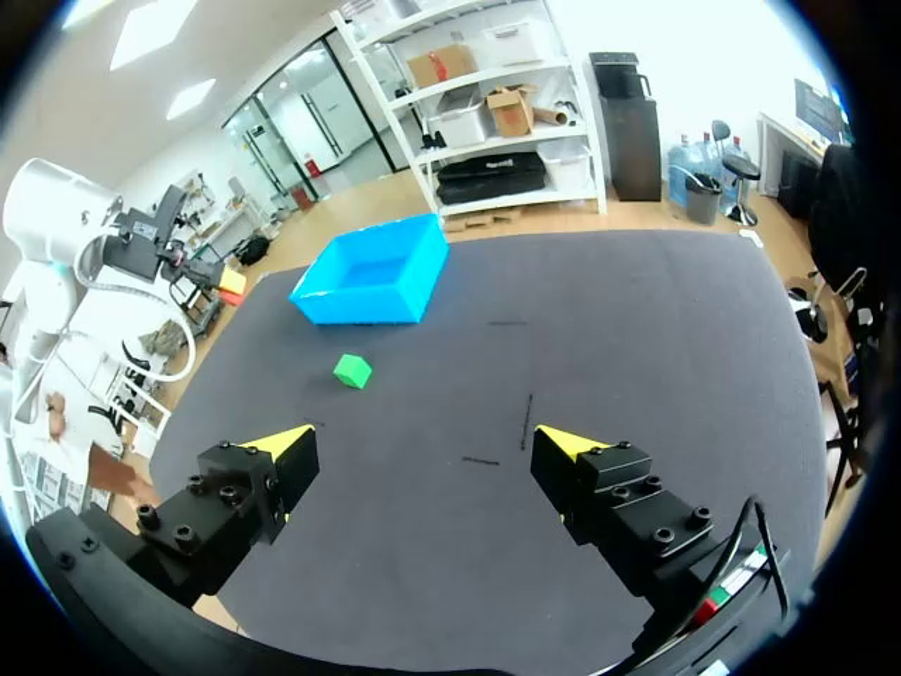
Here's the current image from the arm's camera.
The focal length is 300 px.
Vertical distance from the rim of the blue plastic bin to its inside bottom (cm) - 7.1 centimeters
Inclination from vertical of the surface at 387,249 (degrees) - 4°
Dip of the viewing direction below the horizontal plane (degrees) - 47°
